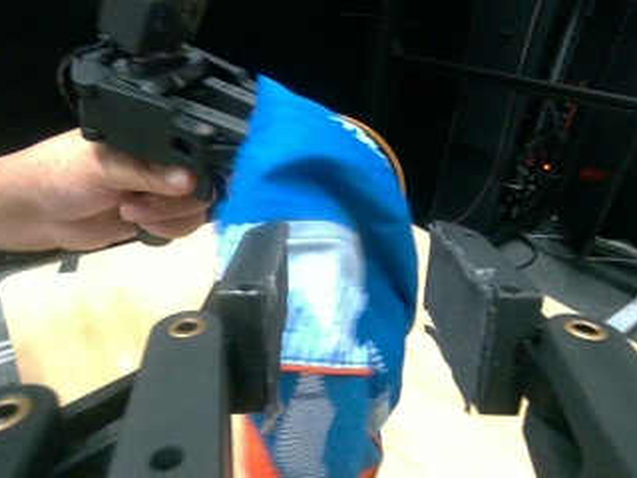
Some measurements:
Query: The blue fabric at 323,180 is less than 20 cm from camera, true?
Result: Yes
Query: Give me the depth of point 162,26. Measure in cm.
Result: 19.1 cm
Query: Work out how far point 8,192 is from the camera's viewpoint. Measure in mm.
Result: 227 mm
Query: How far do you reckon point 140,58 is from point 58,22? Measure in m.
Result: 1.069 m
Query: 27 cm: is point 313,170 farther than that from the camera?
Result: No
